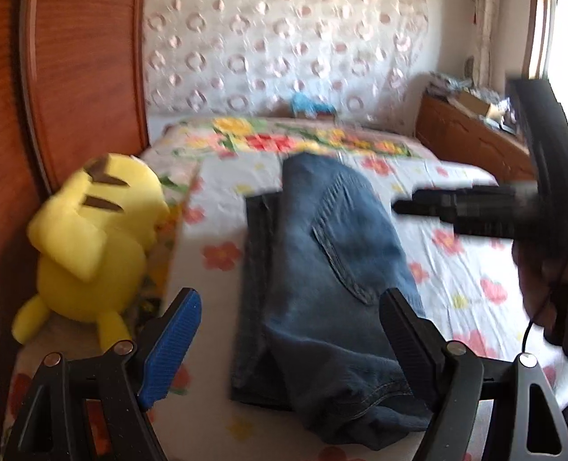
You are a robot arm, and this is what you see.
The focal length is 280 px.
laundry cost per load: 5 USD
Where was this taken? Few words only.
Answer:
a bedroom
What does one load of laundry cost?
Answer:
One load costs 5 USD.
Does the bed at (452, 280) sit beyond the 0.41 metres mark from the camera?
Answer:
No.
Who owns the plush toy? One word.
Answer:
Unknown
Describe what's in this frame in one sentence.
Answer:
A gripper is over a floral-patterned bed with folded dark blue denim on it, a yellow plush toy to the left, and another black device reaching in from the right.
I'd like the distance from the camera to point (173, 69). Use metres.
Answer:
About 1.67 metres.
